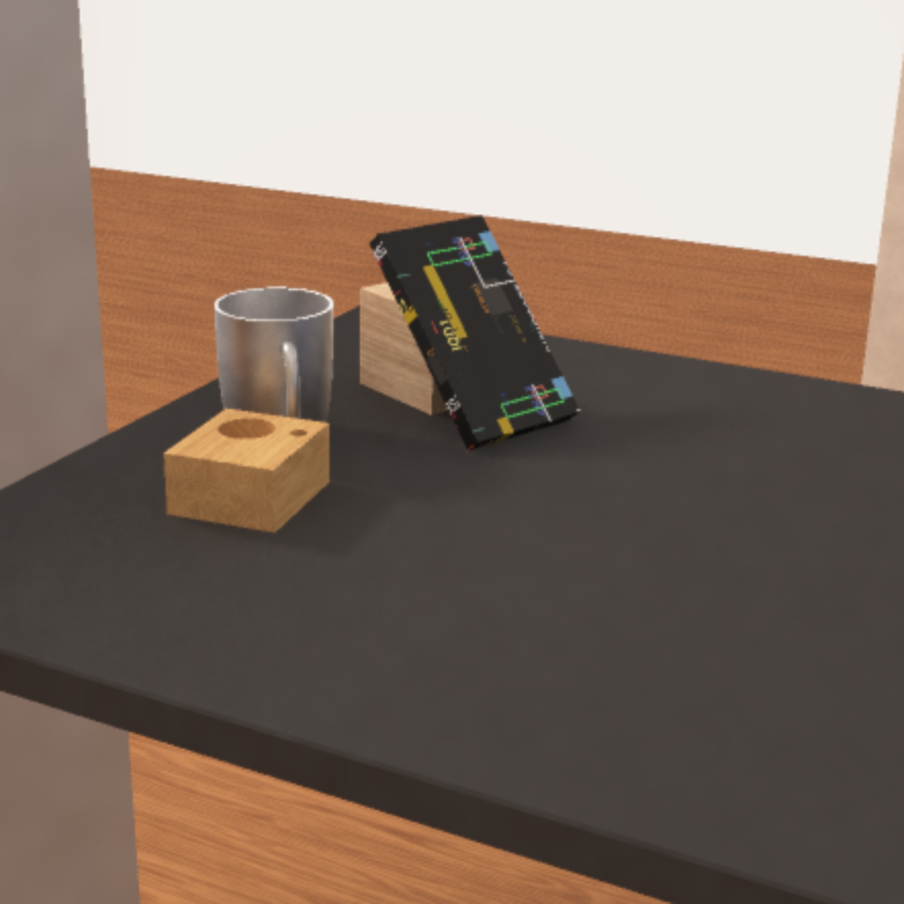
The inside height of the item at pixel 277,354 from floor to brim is 0.106 metres.
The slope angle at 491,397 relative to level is 48 deg.
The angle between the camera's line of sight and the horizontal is 22 deg.
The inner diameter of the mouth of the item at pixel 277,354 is 0.086 metres.
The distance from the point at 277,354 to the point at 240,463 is 0.130 metres.
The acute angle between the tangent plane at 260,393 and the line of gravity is 4 deg.
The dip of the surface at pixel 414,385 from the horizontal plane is 90 deg.
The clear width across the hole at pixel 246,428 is 0.041 metres.
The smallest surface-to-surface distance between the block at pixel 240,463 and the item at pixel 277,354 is 0.009 metres.
